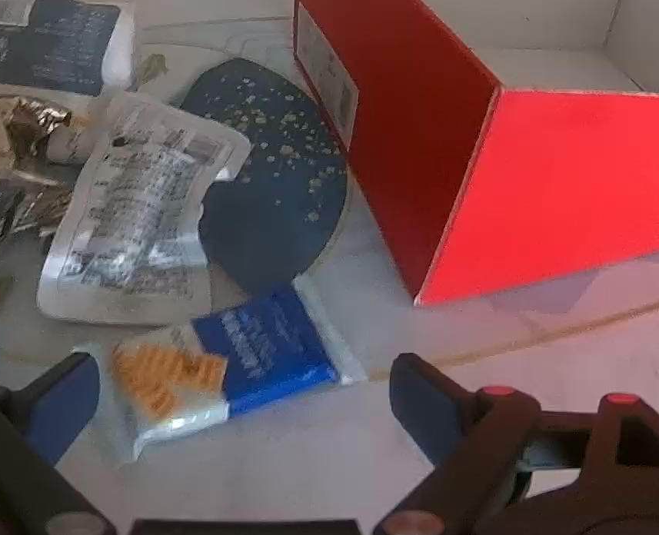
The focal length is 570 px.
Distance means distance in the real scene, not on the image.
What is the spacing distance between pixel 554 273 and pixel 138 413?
19.1cm

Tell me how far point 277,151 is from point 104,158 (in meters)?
0.10

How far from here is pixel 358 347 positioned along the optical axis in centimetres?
22.7

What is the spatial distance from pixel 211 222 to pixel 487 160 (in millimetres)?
133

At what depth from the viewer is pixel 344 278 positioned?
0.25 metres

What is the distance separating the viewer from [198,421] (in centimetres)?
18.6

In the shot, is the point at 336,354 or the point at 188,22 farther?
the point at 188,22

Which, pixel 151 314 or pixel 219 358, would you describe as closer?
pixel 219 358

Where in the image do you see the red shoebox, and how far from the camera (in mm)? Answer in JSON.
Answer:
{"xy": [552, 150], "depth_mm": 185}

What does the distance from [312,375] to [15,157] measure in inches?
6.29

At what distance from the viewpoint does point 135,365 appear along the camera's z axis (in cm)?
19.0

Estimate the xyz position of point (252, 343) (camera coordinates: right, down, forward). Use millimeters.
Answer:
(-27, 27, 204)

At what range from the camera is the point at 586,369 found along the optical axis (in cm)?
23.2

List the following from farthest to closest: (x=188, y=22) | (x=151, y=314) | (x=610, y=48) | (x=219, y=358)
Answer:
(x=610, y=48), (x=188, y=22), (x=151, y=314), (x=219, y=358)

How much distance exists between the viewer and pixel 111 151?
23.8 cm

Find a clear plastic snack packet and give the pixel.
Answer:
[229, 373]

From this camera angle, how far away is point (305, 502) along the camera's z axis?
18.4cm

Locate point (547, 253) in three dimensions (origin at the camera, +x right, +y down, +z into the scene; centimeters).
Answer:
(9.7, -0.5, 24.0)

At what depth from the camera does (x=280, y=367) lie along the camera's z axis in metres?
0.20

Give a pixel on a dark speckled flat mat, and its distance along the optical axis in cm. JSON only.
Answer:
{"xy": [267, 173], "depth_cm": 28.5}
